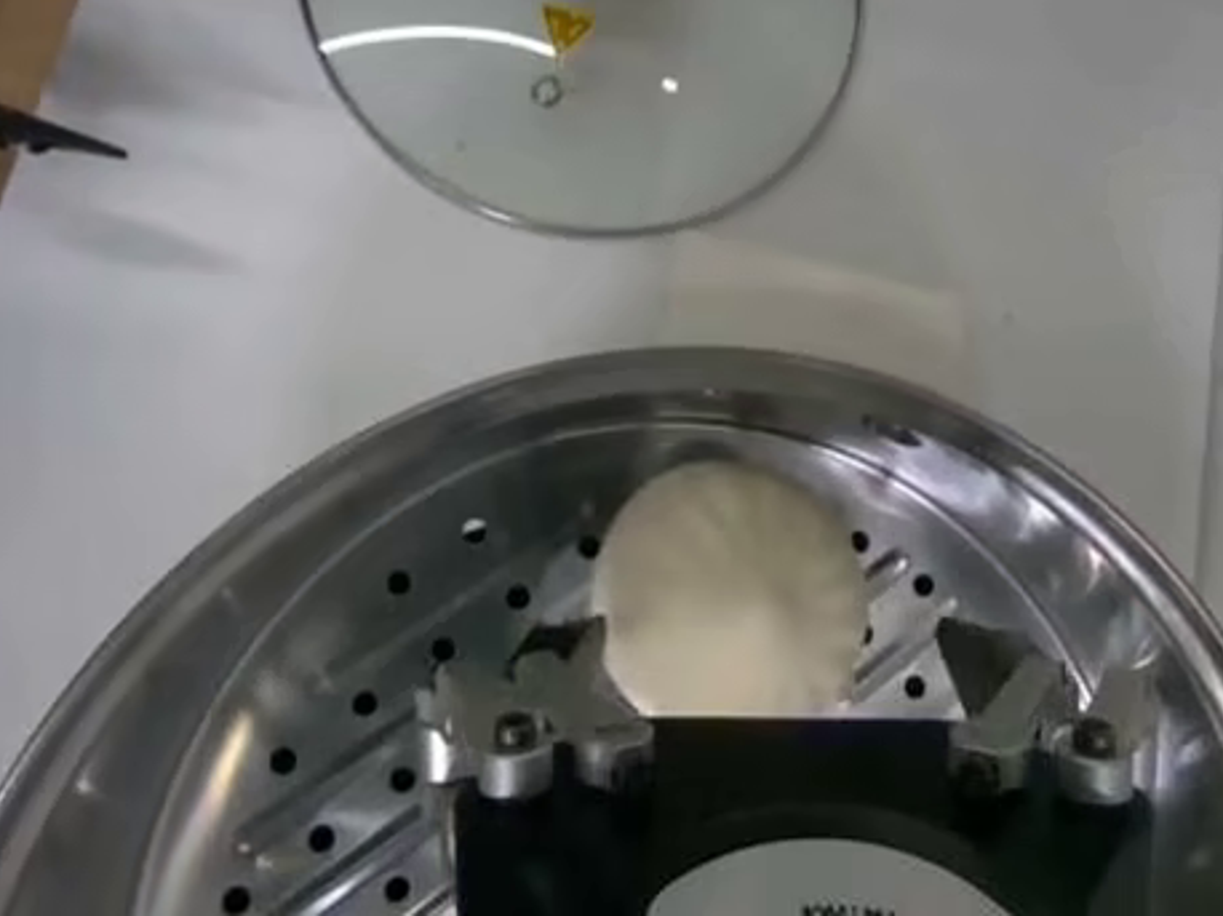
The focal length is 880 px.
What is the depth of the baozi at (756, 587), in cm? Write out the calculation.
True size ≈ 7.2 cm
Edge pixels: (594, 587), (866, 587)
Size in the image = 866 - 594 = 272 px
Depth = focal length × true size / size in the image = 880 × 7.2 / 272 = 23.3 cm
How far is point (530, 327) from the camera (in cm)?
41.7
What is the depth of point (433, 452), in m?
0.19
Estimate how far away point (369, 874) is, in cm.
23.1
